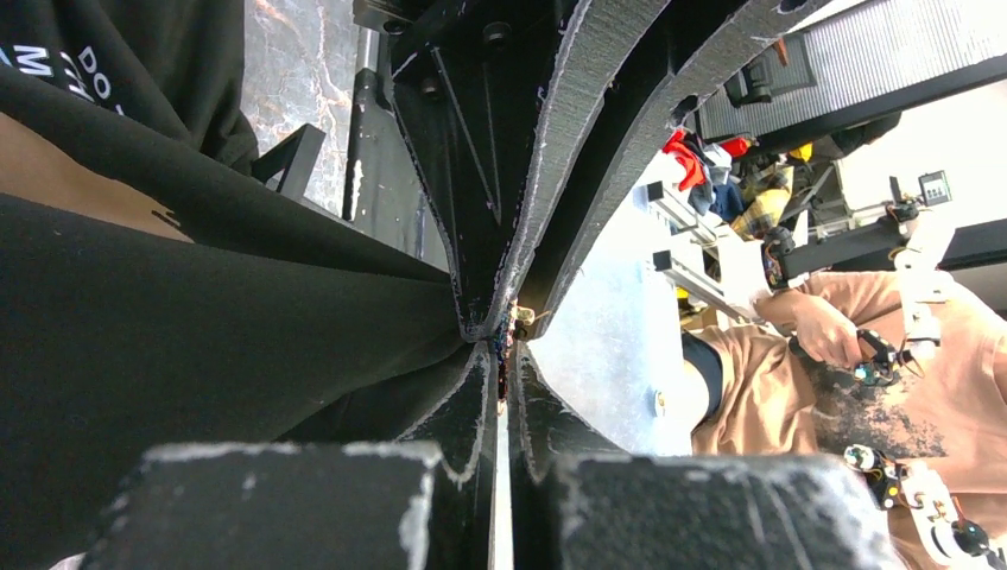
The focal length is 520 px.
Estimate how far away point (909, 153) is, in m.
3.820
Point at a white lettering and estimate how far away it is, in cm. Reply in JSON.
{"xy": [32, 52], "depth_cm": 22.0}
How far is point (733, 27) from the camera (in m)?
0.112
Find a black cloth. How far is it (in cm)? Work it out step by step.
Position in the image: (701, 355)
Edge pixels: (695, 336), (718, 408)
Size in pixels = sqrt((718 - 695)^2 + (408 - 336)^2) = 76 px
True size ≈ 15.4 cm
Distance from the camera = focal length * true size / size in pixels = 520 * 15.4 / 76 = 105.4 cm
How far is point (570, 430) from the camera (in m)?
0.083
